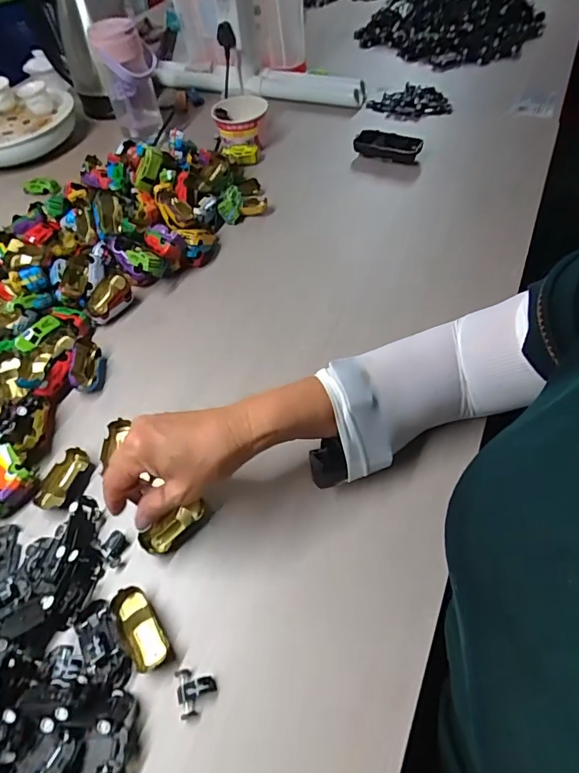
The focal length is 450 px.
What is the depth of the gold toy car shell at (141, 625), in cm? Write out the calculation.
Edge pixels: (121, 589), (158, 667)
True span ≈ 7.0 cm
Span in the image = √((158 − 121)² + (667 − 589)²) = 86 px
Distance from the camera = focal length × true span / span in the image = 450 × 7.0 / 86 = 36.6 cm
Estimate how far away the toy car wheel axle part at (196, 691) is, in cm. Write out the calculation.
Edge pixels: (186, 668), (186, 720)
True span ≈ 3.9 cm
Span in the image = 720 − 668 = 52 px
Distance from the camera = focal length × true span / span in the image = 450 × 3.9 / 52 = 33.8 cm
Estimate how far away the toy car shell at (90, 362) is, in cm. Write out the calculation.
Edge pixels: (87, 338), (87, 394)
True span ≈ 6.6 cm
Span in the image = 394 − 338 = 56 px
Distance from the camera = focal length × true span / span in the image = 450 × 6.6 / 56 = 53.0 cm
